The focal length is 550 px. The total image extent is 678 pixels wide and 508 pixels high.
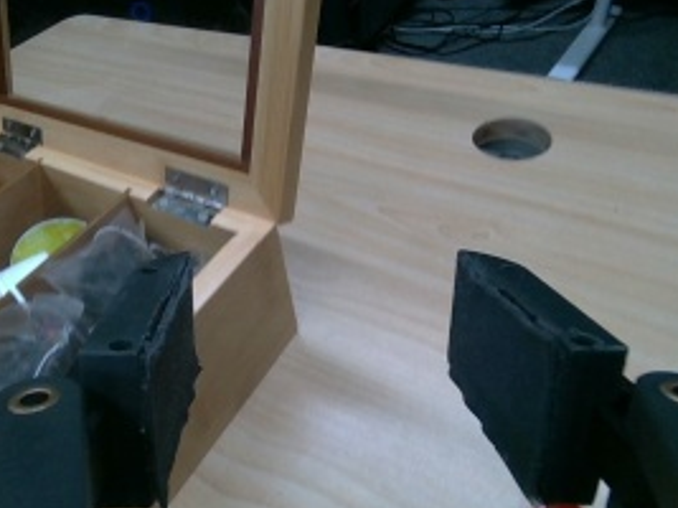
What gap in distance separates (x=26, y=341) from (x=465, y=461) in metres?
0.182

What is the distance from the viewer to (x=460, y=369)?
10.2 centimetres

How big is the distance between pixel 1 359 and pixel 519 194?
289 millimetres

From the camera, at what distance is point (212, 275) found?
213 millimetres

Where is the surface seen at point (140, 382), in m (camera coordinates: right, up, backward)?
(-0.025, -0.016, -0.068)

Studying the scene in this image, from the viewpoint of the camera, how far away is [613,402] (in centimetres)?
7.5

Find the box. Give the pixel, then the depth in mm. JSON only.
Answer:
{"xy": [247, 293], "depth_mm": 230}

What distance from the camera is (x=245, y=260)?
0.725ft

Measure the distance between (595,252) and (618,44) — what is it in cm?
176.9

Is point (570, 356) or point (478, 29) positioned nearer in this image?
point (570, 356)

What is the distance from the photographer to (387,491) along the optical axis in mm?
224

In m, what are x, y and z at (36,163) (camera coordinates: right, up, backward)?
(-0.162, 0.049, -0.280)

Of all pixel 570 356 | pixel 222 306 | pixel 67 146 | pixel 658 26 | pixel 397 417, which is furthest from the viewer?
pixel 658 26

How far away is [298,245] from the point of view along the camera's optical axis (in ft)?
1.077

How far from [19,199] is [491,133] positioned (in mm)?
304

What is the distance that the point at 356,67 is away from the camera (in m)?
0.477

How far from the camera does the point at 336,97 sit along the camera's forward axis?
1.458 ft

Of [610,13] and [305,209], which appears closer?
[305,209]
